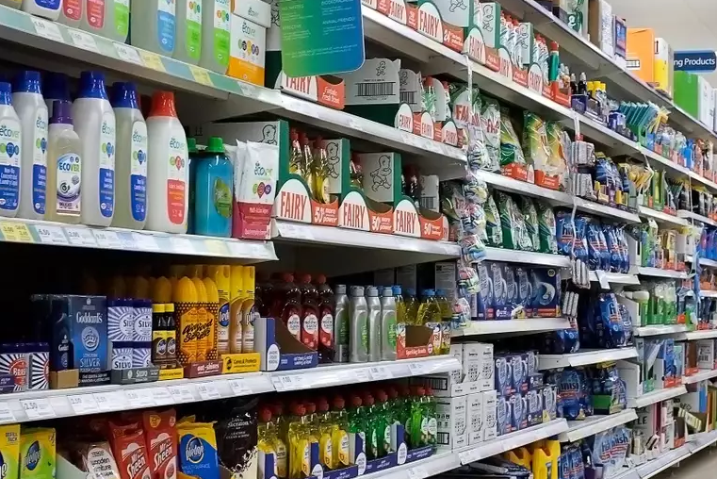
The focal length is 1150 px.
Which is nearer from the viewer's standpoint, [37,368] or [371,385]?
[37,368]

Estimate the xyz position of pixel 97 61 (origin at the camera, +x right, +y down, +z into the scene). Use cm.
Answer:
(-60, -41, 267)

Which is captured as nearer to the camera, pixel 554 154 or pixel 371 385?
pixel 371 385

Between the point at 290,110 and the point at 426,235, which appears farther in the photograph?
the point at 426,235

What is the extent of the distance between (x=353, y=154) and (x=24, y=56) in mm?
1369

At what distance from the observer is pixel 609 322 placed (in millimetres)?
6083

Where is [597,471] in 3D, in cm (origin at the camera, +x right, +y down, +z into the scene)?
(123, 119, 593)

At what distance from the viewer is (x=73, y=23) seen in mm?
2460

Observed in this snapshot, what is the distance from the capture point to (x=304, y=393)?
3.72 m

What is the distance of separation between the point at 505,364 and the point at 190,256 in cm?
217

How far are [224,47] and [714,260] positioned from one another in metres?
6.87

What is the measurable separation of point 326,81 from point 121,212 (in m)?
1.08

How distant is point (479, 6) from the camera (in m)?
4.62

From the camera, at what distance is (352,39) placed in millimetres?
3049

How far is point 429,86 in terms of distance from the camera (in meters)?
4.28

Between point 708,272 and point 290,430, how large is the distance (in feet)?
22.0

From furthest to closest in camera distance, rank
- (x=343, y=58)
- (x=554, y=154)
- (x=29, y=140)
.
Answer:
(x=554, y=154)
(x=343, y=58)
(x=29, y=140)

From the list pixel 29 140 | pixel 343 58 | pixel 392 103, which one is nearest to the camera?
pixel 29 140

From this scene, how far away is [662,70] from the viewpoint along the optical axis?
25.1 feet

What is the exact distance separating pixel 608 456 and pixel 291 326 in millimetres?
3369

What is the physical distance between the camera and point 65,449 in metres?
2.58

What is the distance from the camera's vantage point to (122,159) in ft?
8.51

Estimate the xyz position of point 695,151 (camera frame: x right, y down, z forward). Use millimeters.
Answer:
(2517, -655, 8430)
